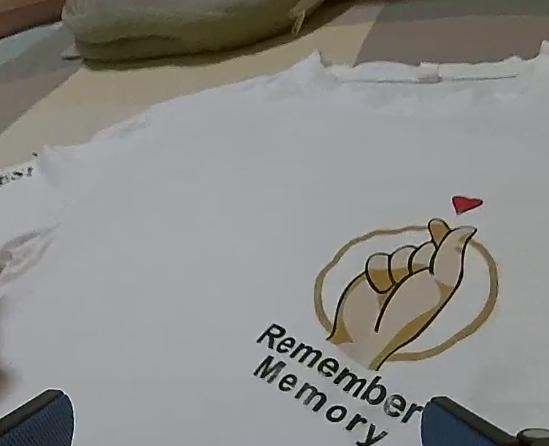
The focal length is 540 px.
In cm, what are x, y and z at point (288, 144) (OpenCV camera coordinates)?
(0.9, -4.8, 33.0)

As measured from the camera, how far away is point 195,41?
1.644 feet

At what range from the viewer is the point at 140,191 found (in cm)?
33.6

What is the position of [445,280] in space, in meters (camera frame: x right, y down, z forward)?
(0.071, 0.023, 0.217)

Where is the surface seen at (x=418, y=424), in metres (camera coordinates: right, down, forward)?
(0.049, 0.067, 0.170)

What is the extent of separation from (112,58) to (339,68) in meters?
0.287

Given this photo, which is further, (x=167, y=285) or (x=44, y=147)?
(x=44, y=147)

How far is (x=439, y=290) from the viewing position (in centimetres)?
21.3

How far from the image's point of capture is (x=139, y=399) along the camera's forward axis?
0.207 m

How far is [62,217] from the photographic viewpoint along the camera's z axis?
33.6 centimetres

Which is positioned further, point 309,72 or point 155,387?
point 309,72

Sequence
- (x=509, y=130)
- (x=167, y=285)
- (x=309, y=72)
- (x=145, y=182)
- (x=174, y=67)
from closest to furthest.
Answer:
(x=167, y=285)
(x=509, y=130)
(x=145, y=182)
(x=309, y=72)
(x=174, y=67)

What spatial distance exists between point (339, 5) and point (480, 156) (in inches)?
13.14

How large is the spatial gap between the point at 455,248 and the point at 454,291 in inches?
1.02

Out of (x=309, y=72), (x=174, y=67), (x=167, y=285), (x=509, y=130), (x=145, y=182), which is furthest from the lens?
(x=174, y=67)

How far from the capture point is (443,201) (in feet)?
0.842

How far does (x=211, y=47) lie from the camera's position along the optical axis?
0.504 m

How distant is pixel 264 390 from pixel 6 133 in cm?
43.4

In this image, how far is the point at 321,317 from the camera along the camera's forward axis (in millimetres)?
218

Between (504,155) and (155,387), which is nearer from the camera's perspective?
(155,387)

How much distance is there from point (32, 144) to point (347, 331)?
0.370 meters

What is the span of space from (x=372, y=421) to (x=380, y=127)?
19.5 centimetres

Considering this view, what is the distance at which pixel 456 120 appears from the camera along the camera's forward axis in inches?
12.16
